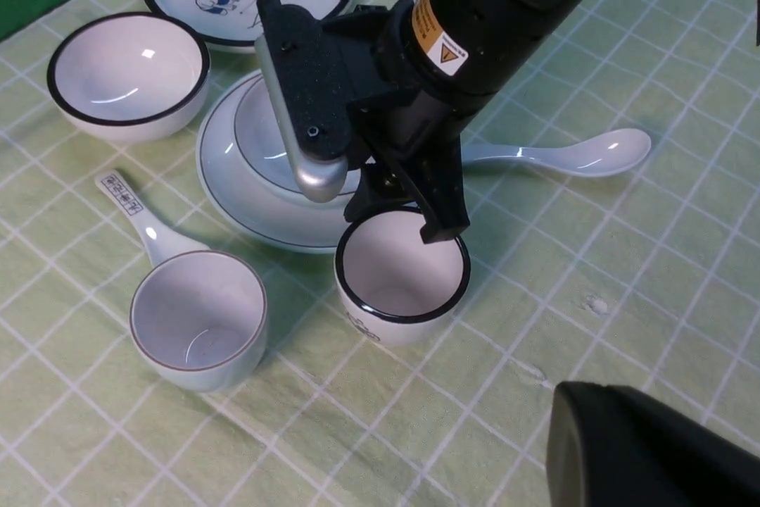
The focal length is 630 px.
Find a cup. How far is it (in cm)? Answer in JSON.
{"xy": [402, 277], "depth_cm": 41.7}
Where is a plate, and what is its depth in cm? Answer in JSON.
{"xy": [233, 36], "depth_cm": 54.3}
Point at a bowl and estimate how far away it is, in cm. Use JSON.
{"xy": [129, 64], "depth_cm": 49.0}
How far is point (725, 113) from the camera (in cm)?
53.4
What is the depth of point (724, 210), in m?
0.484
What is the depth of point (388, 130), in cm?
31.6
